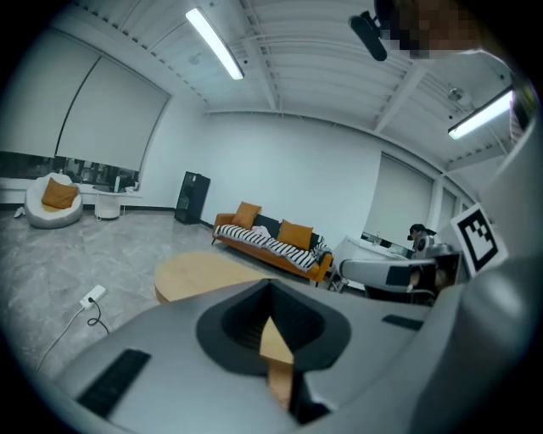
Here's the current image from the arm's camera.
how far away is point 271,147 from the camera in this shot
Answer in metres. Reply in plain English.

It's 2.25 meters away.

please estimate depth for point 316,258
Answer in metres. Reply in plain English.

1.60 meters or so.

If you stretched a string from point 342,156 straight to point 316,258, how long would it be? Answer in metres. Reply in plain English.

I get 1.78 meters.

distance point 275,180 and point 357,126
Answer in metres. Reply in plain English.

My estimate is 1.84 meters.

